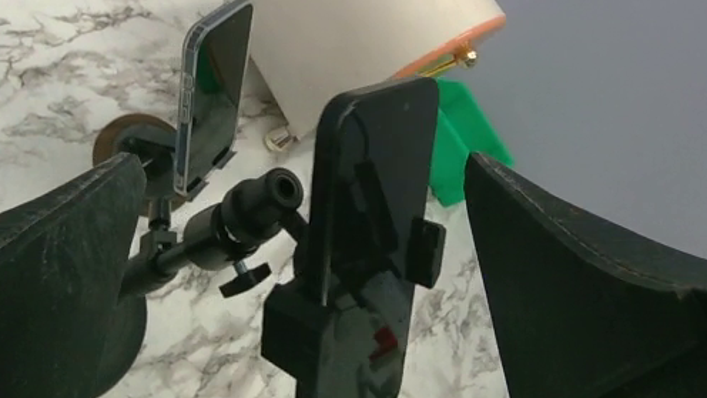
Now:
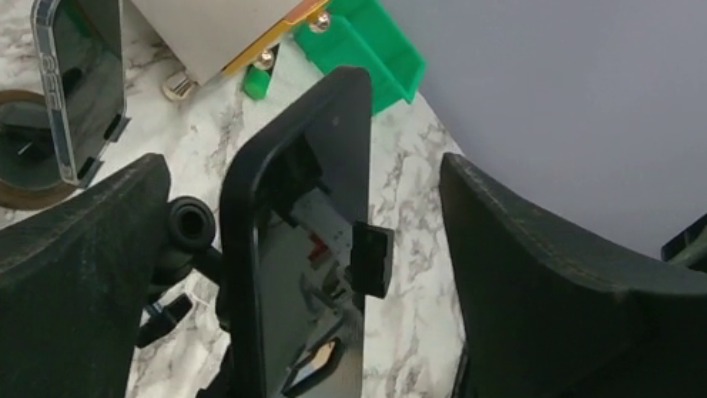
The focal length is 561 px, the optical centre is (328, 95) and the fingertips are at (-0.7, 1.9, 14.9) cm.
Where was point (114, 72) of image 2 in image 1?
[226, 120]
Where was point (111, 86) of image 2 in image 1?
[223, 128]
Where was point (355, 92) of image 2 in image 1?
[426, 91]
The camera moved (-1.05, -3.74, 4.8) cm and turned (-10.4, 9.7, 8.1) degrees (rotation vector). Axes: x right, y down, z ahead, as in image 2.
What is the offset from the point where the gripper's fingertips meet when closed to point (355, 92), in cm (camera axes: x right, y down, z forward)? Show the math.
In image 1: (426, 91)
Lens distortion: small
Without the rotation = (426, 91) rotated by (10.4, -9.7, -8.1) degrees = (322, -18)
Parallax in y = -18 - 92 = -110 px
Pixels from centre = -18 - 95 = -113 px
Depth = (focal length * move down - pixels from centre * move ahead) / parallax = (561 * (-3.74) - (-113) * 4.8) / (-110) = (-2098.14 - (-542.4)) / (-110) = -1555.74 / (-110) = 14.1 cm
Right of the camera = (x - centre x) * depth / focal length = (355 - 328) * 14.1 / 561 = 0.7 cm
Down from the camera = (y - centre y) * depth / focal length = (92 - 95) * 14.1 / 561 = -0.1 cm
From the fingertips = (right, down, depth) - fingertips = (0.7, -0.1, 14.1) - (-0.7, 1.9, 14.9) = (1.4, -2.0, -0.8) cm
Between the fingers? no
